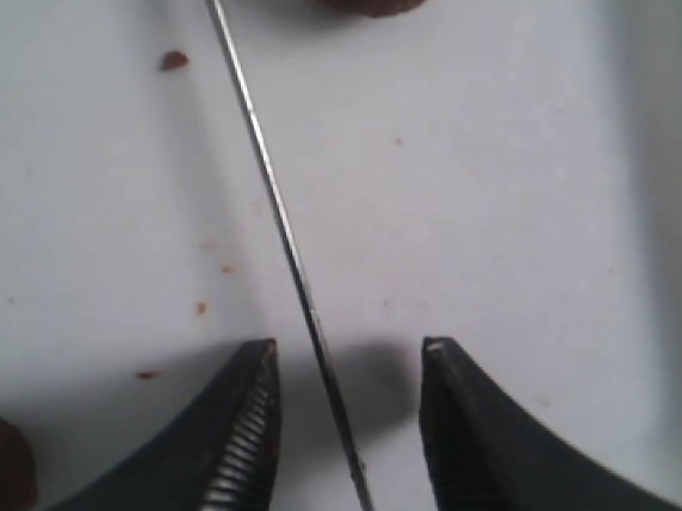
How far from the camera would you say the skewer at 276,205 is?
about 0.116 m
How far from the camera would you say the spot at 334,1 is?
about 0.103 m
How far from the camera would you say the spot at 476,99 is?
about 0.115 m
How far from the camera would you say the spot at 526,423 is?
about 0.085 m
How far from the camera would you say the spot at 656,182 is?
about 0.122 m
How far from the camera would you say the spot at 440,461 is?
about 0.104 m
